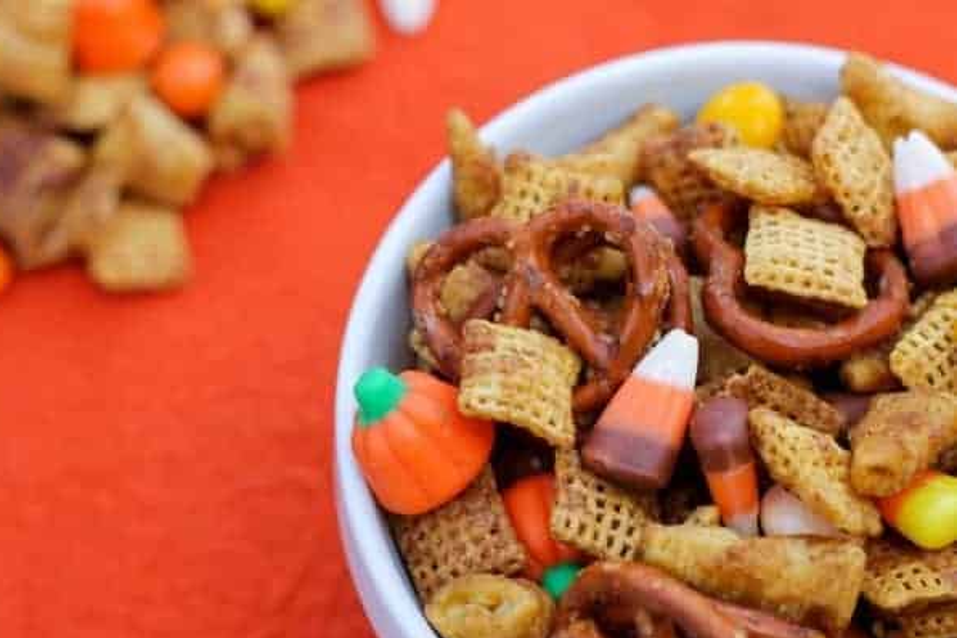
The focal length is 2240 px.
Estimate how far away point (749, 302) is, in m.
0.324
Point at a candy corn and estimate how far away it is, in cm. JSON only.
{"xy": [647, 417], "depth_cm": 30.6}
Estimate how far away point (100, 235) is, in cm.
44.0
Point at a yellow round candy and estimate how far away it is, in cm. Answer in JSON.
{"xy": [747, 113], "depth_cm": 35.0}
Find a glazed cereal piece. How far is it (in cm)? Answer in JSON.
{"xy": [765, 571], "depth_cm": 29.7}
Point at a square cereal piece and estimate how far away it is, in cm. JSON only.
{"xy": [856, 172], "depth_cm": 32.5}
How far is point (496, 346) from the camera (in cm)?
31.1
